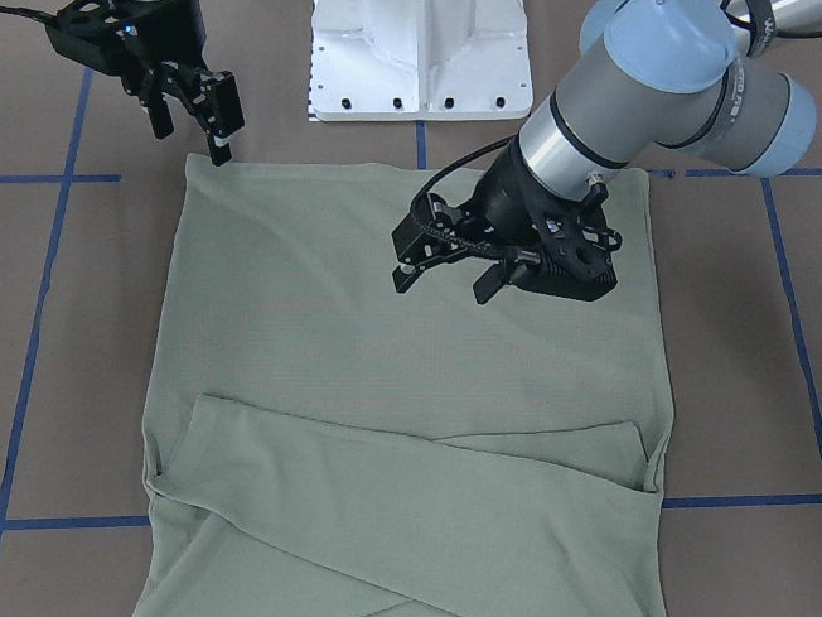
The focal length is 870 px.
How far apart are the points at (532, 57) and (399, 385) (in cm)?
46.9
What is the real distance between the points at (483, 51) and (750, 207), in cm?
37.4
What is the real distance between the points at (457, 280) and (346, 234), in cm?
13.7
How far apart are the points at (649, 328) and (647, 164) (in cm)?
22.0
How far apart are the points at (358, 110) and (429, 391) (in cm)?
36.6
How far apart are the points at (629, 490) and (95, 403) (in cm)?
53.4
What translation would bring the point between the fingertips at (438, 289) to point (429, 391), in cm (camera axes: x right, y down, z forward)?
-1.5, 9.1, 10.4
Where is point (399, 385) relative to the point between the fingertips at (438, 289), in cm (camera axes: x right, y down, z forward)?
-4.5, 8.5, 10.3
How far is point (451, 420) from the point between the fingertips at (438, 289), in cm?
15.3
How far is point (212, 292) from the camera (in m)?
0.921
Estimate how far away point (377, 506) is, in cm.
82.6
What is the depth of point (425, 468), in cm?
84.2
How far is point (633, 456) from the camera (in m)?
0.856
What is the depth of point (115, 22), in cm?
76.9
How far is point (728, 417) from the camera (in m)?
0.889
